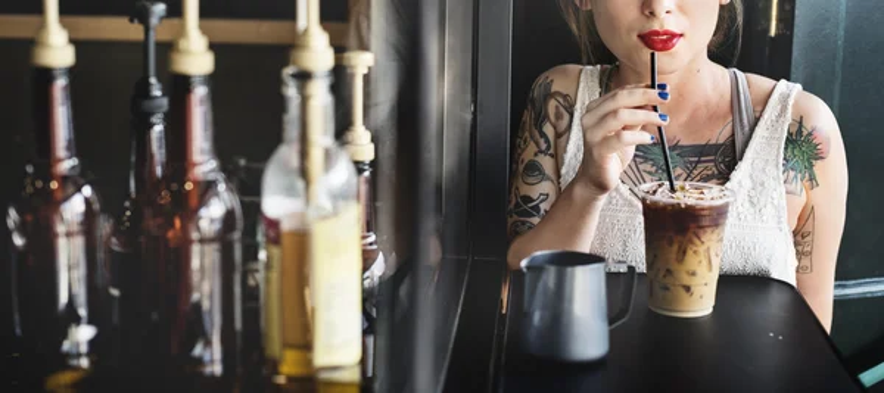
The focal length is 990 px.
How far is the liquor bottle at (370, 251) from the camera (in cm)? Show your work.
Edge pixels: (354, 49), (370, 377)
Real span ≈ 21.7 cm
Span in pixels = sqrt((370 - 354)^2 + (377 - 49)^2) = 328 px
Distance = focal length * real span / span in pixels = 990 * 21.7 / 328 = 65.5 cm
